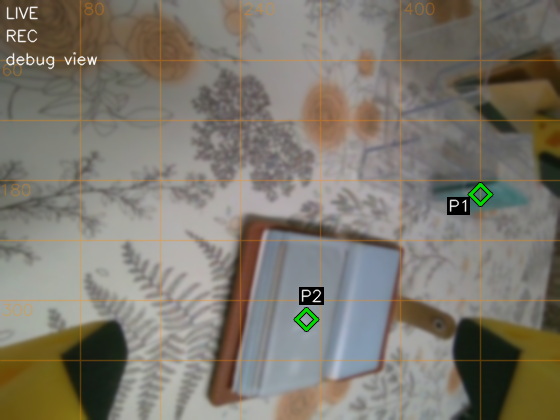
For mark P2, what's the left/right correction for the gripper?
right by 1.2 cm
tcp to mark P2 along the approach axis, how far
~9.0 cm
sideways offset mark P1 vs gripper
right by 17.1 cm
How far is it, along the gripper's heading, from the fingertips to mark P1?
~20.4 cm
